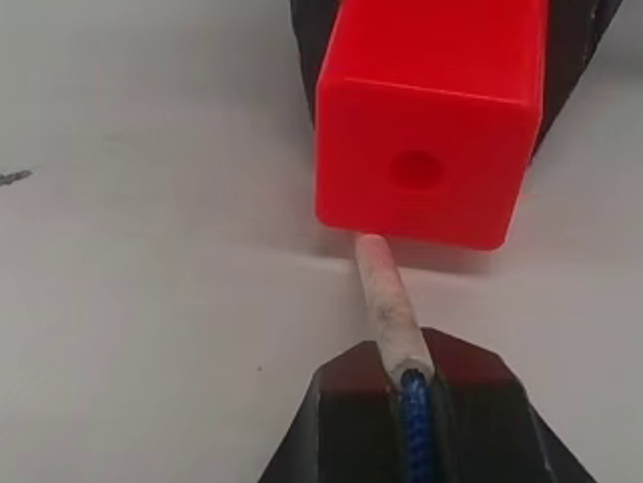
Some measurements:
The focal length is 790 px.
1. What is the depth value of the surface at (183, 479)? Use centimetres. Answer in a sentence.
The camera's distance to the surface at (183, 479) comes out to 10.6 cm.
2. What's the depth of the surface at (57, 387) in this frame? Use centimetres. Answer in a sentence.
The camera sees the surface at (57, 387) at a depth of 11.5 cm.
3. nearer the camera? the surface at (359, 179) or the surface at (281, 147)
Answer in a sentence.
Between the surface at (359, 179) and the surface at (281, 147), the one more in the foreground is the surface at (359, 179).
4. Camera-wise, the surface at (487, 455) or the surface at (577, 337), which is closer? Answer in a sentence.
The nearer to the camera, of the surface at (487, 455) and the surface at (577, 337), is the surface at (487, 455).
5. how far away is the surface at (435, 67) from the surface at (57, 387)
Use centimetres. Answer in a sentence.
A string stretched from the surface at (57, 387) to the surface at (435, 67) would measure 7.0 cm.
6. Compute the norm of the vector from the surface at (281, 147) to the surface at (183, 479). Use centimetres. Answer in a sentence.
In the real scene, the surface at (281, 147) and the surface at (183, 479) are separated by 6.2 cm, point to point.
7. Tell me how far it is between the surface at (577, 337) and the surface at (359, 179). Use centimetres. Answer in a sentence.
Measured point to point, the surface at (577, 337) and the surface at (359, 179) are 4.1 cm apart.
